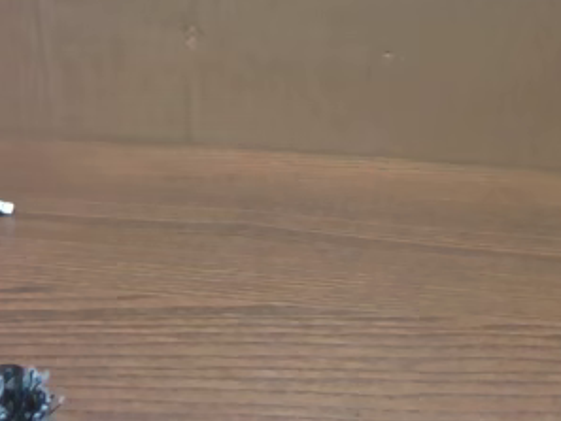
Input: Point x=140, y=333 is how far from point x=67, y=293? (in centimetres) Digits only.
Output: 6.9
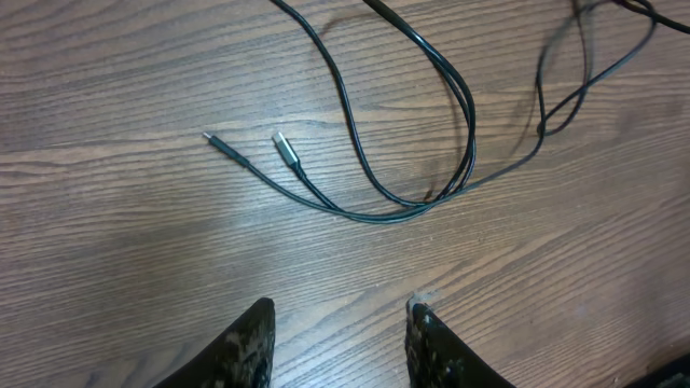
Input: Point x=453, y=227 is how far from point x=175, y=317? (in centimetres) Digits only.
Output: 25.6
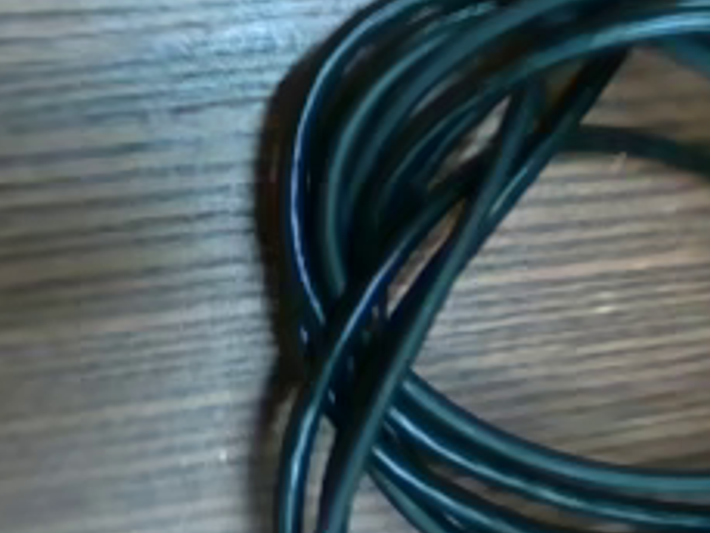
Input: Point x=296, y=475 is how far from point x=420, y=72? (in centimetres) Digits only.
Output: 6.1
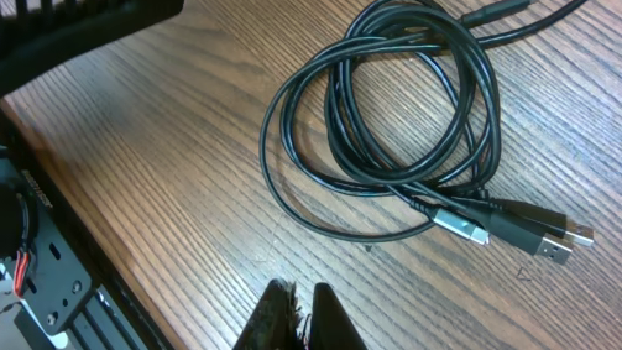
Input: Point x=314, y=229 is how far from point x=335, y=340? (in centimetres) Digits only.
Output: 19.2
